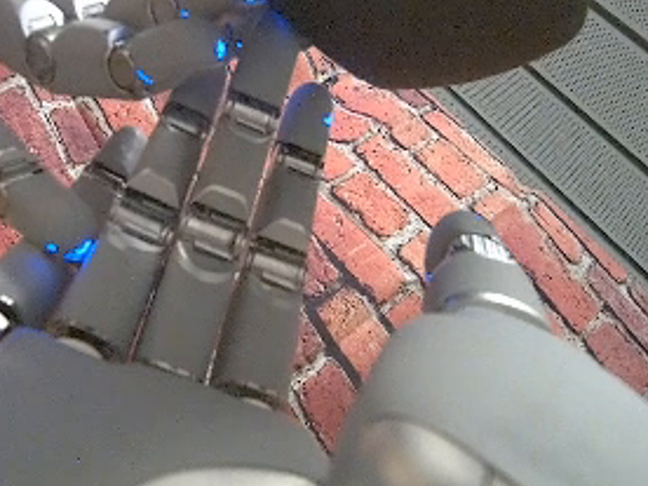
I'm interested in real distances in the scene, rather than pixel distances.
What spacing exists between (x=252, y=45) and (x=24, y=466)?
0.110 m

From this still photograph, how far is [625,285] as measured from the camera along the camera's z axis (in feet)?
2.574

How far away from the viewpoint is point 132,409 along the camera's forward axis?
0.065 metres

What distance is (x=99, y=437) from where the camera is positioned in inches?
2.34

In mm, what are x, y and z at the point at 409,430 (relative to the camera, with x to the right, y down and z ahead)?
(8, 18, 58)

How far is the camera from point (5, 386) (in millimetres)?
59

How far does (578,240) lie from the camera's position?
0.799 metres

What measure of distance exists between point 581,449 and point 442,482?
0.016 meters

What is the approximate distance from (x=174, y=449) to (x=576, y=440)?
0.044 m

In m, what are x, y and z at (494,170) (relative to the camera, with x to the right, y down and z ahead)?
(0.227, -0.096, 0.817)

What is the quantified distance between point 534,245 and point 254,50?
0.693 meters

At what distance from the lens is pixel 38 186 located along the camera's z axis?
0.400 ft

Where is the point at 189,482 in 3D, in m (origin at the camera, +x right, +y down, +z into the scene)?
(-0.016, 0.026, 0.060)

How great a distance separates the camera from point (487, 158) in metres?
0.825

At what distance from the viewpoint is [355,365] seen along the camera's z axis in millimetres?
598

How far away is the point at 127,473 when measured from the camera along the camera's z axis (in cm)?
5.8
